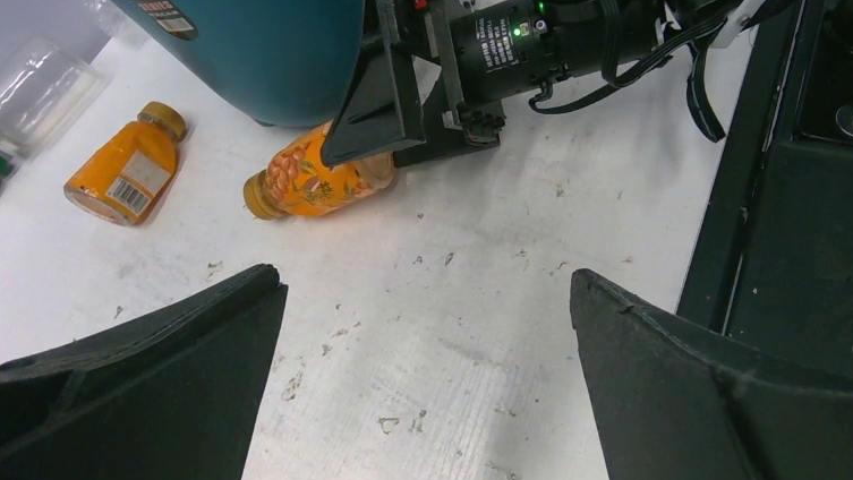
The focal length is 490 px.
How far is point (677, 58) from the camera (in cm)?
39.1
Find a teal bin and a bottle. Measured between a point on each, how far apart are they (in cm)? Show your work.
Teal bin: pixel (250, 6), depth ≈ 30.5 cm
Bottle: pixel (117, 186), depth ≈ 42.7 cm
Offset across the image ≈ 19.5 cm
Depth offset = 42.7 − 30.5 = 12.2 cm
Distance = √(offset across the image² + depth offset²) = √(19.5² + 12.2²) = 23.0 cm
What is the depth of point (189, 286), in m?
0.417
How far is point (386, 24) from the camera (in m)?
0.267
